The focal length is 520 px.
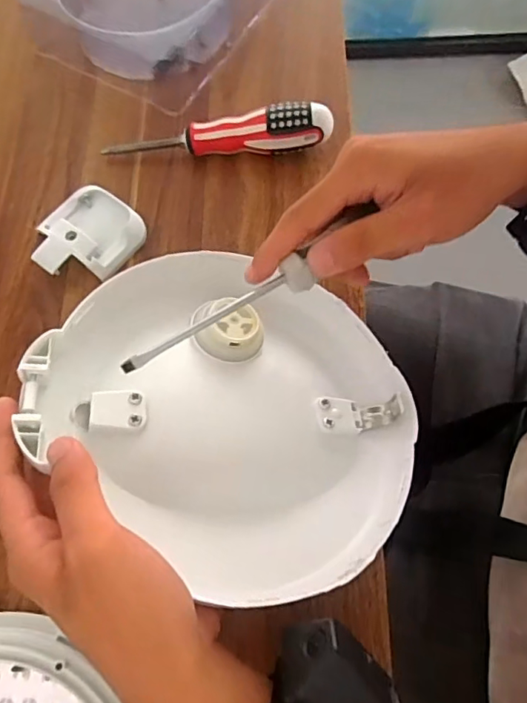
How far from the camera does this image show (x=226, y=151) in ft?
1.387

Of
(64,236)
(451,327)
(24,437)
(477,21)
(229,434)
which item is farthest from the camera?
(477,21)

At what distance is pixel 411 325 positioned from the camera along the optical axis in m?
0.534

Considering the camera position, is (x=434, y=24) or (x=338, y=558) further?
(x=434, y=24)

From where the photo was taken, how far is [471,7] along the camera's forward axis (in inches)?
53.13

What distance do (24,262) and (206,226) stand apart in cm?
14.7

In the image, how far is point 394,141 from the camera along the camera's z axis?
0.263m

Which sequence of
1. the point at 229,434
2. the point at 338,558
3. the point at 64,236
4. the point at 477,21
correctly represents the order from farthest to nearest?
the point at 477,21
the point at 64,236
the point at 229,434
the point at 338,558

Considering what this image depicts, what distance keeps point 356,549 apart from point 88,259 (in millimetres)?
274

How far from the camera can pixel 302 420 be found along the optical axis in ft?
1.062

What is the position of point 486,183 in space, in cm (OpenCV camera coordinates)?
(11.2, -8.4, 26.2)

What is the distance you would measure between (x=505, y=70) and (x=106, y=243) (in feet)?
4.734

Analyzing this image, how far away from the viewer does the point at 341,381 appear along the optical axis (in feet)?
1.131

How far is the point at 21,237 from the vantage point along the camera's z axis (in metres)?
0.424

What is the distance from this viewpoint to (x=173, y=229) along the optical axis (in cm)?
41.1

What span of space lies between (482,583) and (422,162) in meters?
0.382

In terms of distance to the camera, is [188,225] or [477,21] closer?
[188,225]

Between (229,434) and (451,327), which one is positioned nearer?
(229,434)

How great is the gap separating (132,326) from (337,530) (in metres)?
0.168

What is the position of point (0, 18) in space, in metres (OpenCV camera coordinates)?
(-0.256, -0.324, 0.509)

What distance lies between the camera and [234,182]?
425mm

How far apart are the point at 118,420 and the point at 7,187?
0.280m

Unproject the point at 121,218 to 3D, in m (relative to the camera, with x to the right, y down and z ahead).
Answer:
(-0.109, -0.103, 0.403)
